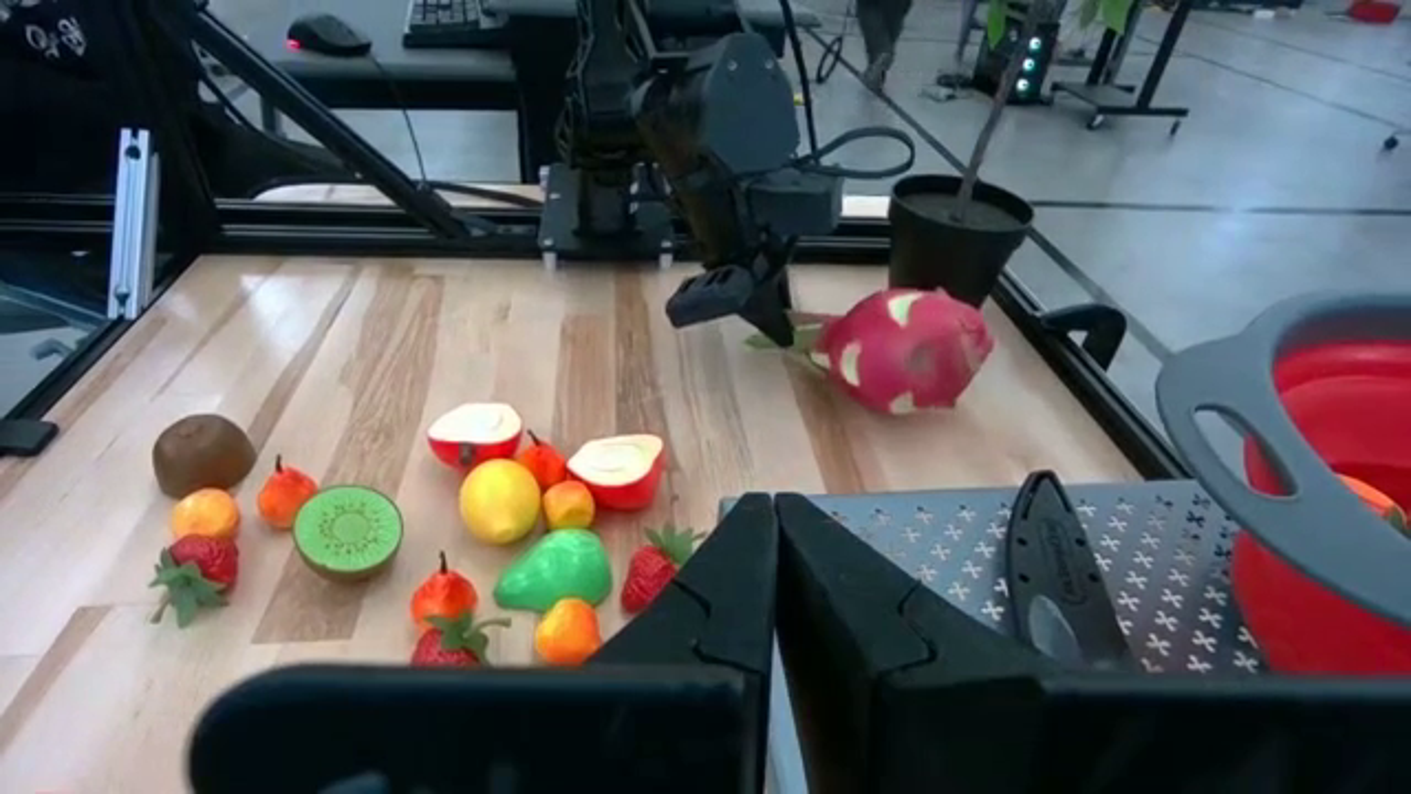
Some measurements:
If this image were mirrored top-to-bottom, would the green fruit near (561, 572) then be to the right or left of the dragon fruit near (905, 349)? left
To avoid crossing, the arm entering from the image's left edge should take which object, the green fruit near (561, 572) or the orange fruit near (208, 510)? the orange fruit
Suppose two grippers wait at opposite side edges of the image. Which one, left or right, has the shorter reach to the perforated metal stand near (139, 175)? left
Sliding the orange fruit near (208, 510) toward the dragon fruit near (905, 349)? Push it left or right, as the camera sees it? right
